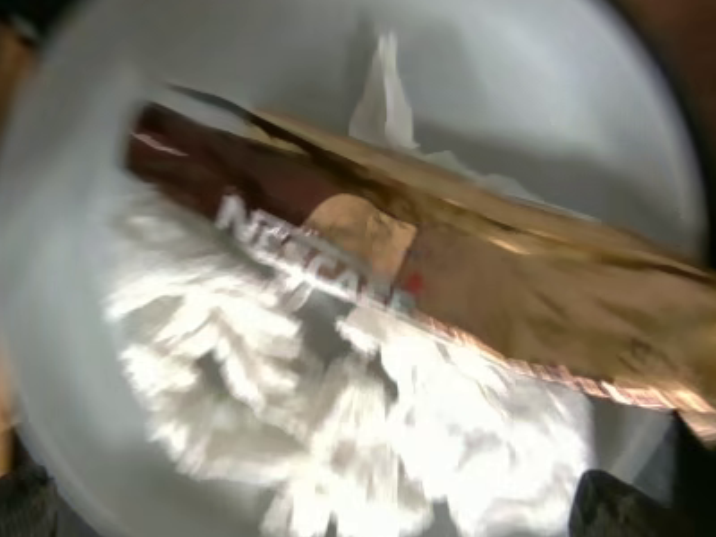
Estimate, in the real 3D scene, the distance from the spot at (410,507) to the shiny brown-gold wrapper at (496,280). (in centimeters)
7.5 cm
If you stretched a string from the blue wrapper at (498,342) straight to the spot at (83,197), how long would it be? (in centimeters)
Not in frame
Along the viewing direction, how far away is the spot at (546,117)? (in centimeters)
17.0 cm
